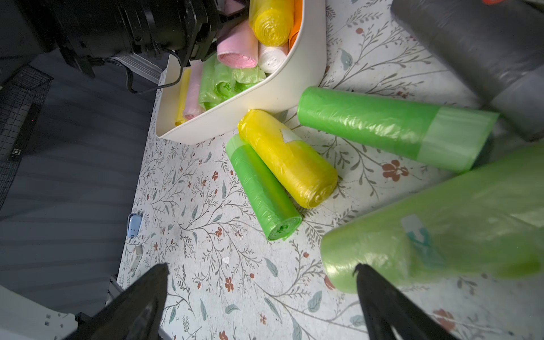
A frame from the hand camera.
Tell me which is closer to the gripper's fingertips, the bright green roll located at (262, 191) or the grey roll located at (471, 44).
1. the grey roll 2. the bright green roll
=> 2. the bright green roll
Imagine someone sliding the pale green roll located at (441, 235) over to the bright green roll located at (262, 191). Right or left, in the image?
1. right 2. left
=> 2. left
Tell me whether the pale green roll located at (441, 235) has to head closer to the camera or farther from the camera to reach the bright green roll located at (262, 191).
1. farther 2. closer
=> 1. farther
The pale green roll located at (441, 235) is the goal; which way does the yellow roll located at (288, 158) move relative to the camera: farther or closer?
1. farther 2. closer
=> 2. closer
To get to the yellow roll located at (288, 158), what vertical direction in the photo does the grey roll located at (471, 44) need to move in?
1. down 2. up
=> 1. down
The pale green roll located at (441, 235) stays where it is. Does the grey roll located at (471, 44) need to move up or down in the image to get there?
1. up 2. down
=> 2. down
